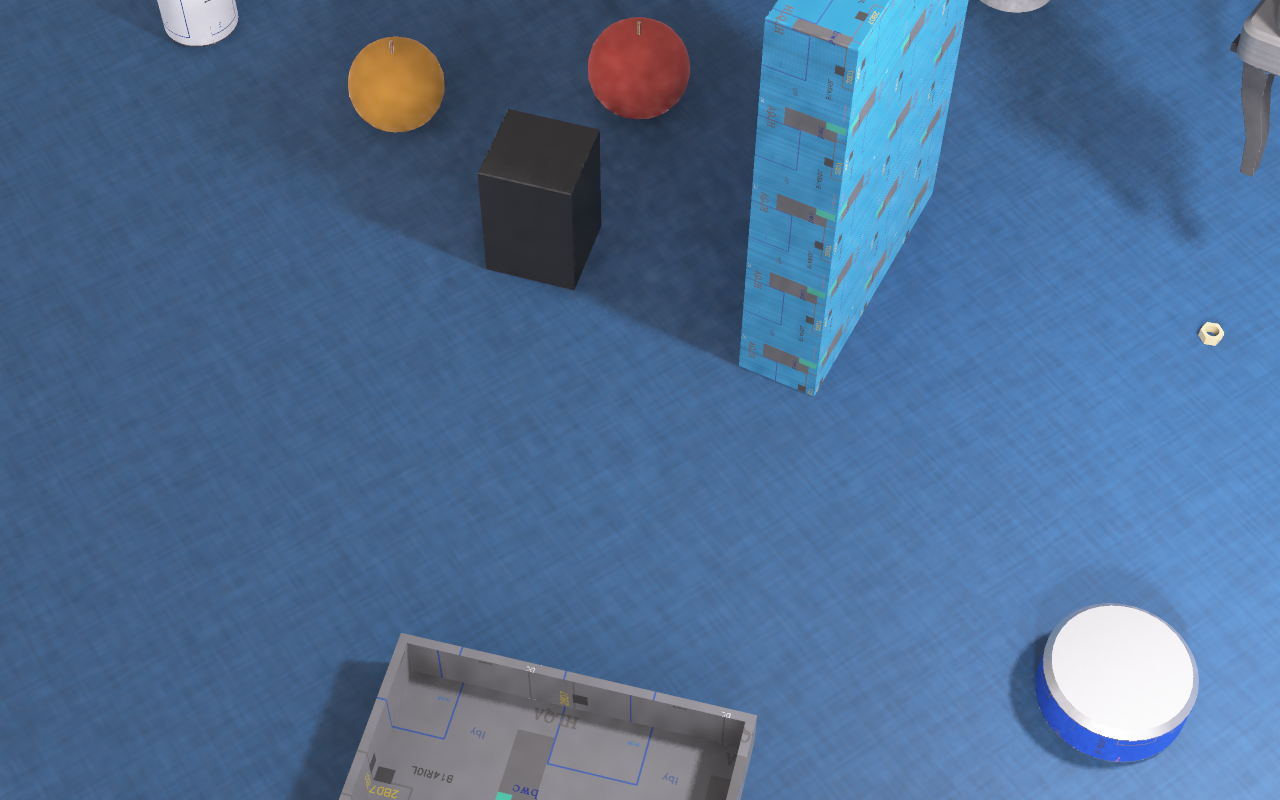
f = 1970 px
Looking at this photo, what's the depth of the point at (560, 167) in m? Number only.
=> 1.22
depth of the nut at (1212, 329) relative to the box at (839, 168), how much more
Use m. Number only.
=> 0.20
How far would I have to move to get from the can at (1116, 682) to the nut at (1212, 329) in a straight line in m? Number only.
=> 0.29
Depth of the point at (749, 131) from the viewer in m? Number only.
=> 1.36
